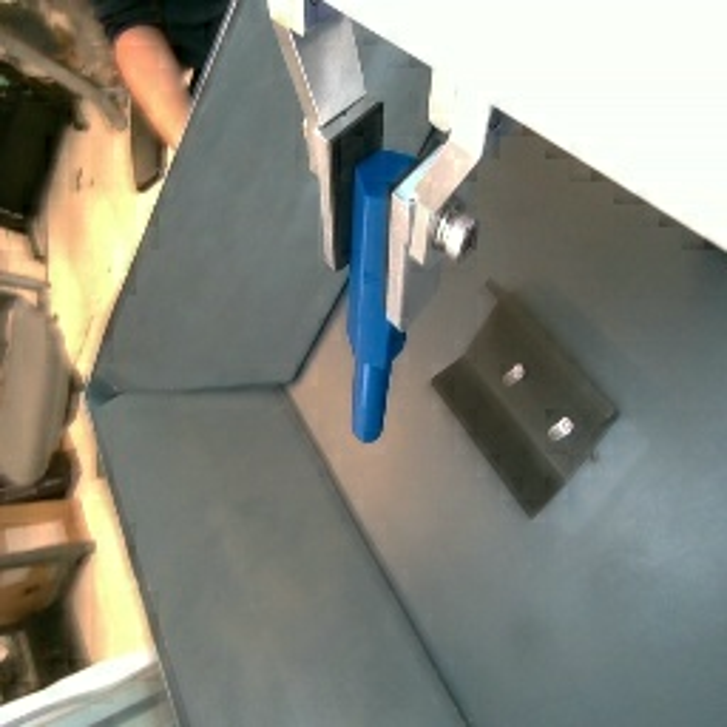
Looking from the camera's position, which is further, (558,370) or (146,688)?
(146,688)

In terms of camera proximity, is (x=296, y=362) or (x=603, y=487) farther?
(x=296, y=362)

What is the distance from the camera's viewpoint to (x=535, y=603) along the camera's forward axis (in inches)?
14.29

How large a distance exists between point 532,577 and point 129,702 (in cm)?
37.8

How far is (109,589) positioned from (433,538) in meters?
2.135

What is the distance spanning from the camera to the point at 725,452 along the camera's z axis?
30.4cm

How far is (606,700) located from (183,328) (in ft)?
1.517

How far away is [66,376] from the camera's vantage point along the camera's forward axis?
1708 mm

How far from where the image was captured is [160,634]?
0.411 m

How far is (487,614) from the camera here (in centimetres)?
38.4

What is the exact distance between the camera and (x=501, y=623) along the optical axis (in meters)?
0.377

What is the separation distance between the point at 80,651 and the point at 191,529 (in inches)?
87.68

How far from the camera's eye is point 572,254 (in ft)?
1.217

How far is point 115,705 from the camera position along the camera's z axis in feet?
1.327

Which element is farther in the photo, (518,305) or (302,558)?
(302,558)

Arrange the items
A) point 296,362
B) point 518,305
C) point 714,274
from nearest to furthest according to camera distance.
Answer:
1. point 714,274
2. point 518,305
3. point 296,362

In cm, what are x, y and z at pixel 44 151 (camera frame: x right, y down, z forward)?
(-179.4, -91.3, 252.5)

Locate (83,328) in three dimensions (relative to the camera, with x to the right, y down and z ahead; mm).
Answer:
(-1395, -135, 2256)

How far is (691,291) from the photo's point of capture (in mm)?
322

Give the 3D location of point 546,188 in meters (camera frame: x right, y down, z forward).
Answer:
(0.168, -0.115, 0.388)

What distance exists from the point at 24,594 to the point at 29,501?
1.074 ft

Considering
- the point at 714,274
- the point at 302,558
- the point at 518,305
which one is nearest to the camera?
the point at 714,274

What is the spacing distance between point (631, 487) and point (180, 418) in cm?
45.6
